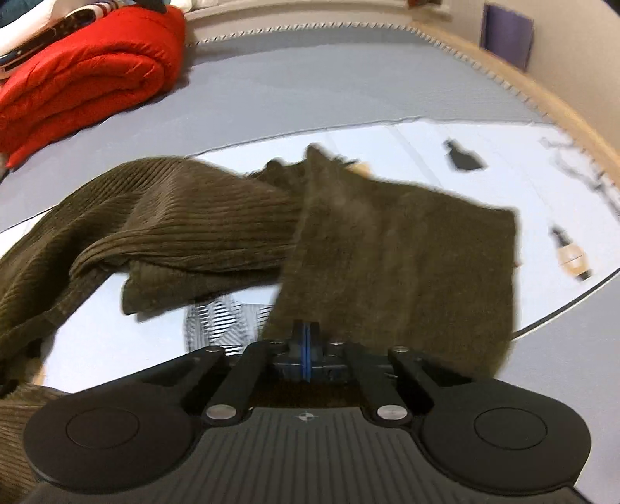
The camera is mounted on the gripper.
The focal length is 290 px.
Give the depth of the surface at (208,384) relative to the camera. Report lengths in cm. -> 7.4 centimetres
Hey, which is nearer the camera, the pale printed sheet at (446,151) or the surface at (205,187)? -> The surface at (205,187)
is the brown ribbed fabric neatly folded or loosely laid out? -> It's loosely laid out, with one part bunched up and another lying fairly flat.
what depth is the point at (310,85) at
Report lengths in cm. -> 45.5 centimetres
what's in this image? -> A black gripper is over a brown ribbed garment or cloth lying on a white printed sheet on a grey surface, with a puffy red item and other fabrics at the back left.
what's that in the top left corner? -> It's a puffy red quilted item, folded or rolled up, with some other fabrics stacked by it.
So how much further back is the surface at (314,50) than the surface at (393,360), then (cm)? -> 52.5 centimetres
